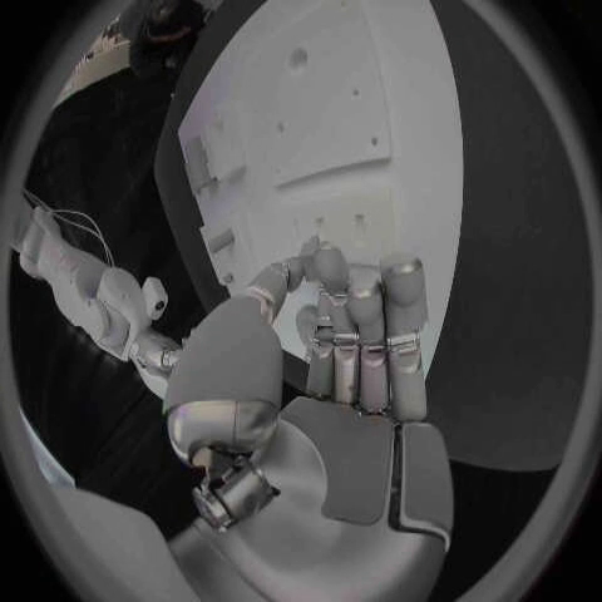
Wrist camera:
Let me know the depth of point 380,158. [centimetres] Approx. 8.8 centimetres
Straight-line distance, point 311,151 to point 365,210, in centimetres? Approx. 5.4 centimetres
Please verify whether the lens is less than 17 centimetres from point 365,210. Yes
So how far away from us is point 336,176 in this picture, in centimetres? Approx. 11.6 centimetres
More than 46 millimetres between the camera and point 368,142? Yes
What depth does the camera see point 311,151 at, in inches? Approx. 4.3 inches
